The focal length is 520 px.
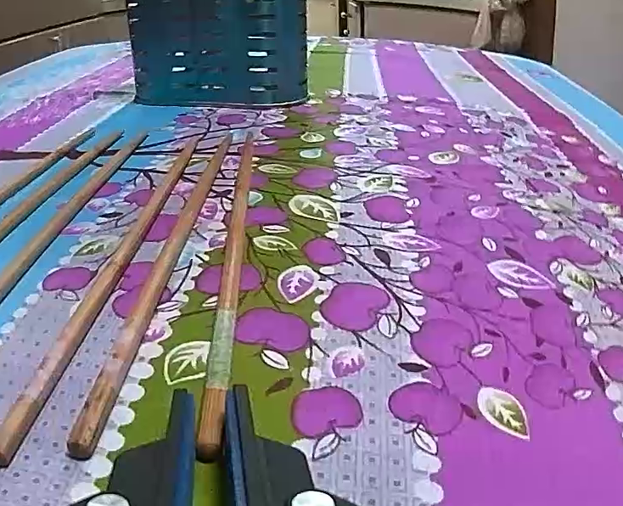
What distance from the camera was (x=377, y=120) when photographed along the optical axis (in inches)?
14.27

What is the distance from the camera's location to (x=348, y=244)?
0.211 m

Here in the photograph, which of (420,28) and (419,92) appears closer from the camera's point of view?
(419,92)

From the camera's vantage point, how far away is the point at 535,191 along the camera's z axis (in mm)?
270

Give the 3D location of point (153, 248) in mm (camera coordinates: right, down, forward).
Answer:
(-63, -2, 202)

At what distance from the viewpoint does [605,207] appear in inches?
10.19

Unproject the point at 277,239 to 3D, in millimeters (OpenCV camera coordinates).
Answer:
(-14, -5, 211)

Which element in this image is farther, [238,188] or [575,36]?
[575,36]

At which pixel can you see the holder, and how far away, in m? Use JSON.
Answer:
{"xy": [221, 19], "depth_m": 0.353}

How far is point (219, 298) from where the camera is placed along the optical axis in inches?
6.91

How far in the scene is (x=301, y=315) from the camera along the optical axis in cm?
17.0

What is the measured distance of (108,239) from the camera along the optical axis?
8.21 inches

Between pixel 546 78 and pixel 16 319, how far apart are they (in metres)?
0.643

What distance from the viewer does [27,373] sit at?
0.138m

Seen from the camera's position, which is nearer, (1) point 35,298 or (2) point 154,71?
(1) point 35,298

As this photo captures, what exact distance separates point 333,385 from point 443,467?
0.130 ft

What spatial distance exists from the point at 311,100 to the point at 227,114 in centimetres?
7.3

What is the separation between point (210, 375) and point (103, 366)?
3.1 centimetres
